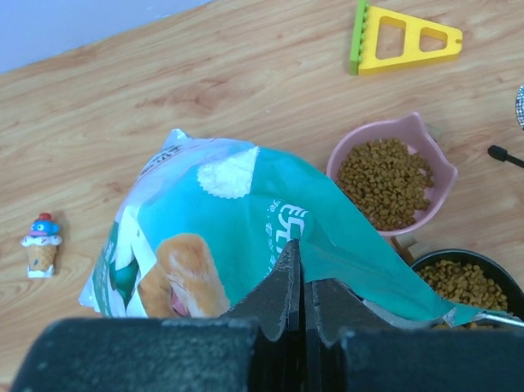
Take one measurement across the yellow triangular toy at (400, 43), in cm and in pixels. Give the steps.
True span ≈ 13.2 cm
Edge pixels: (353, 36), (459, 52)
Span in the image = sqrt((459 - 353)^2 + (52 - 36)^2) = 107 px
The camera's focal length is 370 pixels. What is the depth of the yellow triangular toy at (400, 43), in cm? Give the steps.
Distance = focal length * true span / span in the image = 370 * 13.2 / 107 = 45.6 cm
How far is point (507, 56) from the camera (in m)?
0.460
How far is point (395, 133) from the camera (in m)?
0.412
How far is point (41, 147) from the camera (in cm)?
51.2
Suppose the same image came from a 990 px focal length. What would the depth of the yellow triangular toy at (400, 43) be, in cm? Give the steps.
Distance = focal length * true span / span in the image = 990 * 13.2 / 107 = 122.1 cm
